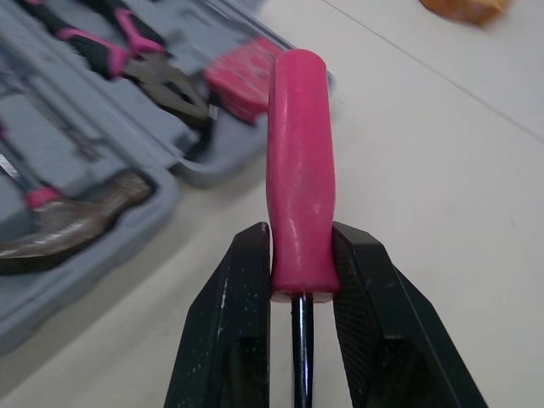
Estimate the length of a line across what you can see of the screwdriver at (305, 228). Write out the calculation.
True size ≈ 1.6 cm
Edges: (272, 230), (332, 227)
Size in pixels = √((332 - 272)² + (230 - 227)²) = 60 px
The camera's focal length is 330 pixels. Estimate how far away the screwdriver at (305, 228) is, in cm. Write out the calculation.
Distance = focal length · true size / size in pixels = 330 · 1.6 / 60 = 8.8 cm
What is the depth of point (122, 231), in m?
0.133
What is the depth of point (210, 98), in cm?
19.3
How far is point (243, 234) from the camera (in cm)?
8.9
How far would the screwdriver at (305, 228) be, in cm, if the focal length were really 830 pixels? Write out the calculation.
Distance = focal length · true size / size in pixels = 830 · 1.6 / 60 = 22.1 cm
